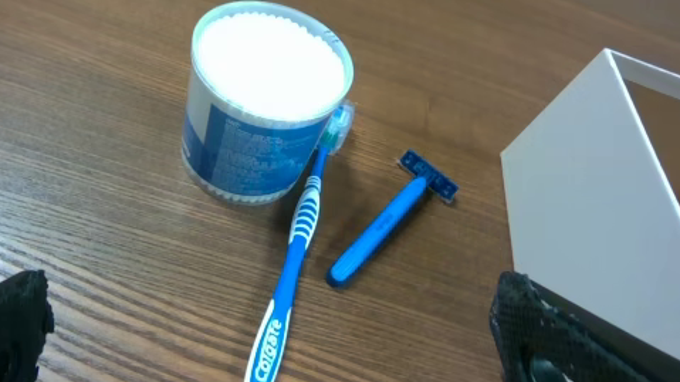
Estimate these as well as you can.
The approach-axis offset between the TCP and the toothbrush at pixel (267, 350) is 2.9 inches.
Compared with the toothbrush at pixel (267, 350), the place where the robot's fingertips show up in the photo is higher.
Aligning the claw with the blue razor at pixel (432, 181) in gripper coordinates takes 4.0 inches to the right and 3.5 inches down.
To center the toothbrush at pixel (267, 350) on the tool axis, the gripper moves 0.1 inches to the left and 4.4 inches down.
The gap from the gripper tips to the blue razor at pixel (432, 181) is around 9.0 inches.
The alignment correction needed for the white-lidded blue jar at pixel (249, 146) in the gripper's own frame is 0.5 inches to the left and 1.3 inches down.
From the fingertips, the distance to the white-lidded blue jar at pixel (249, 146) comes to 5.2 inches.
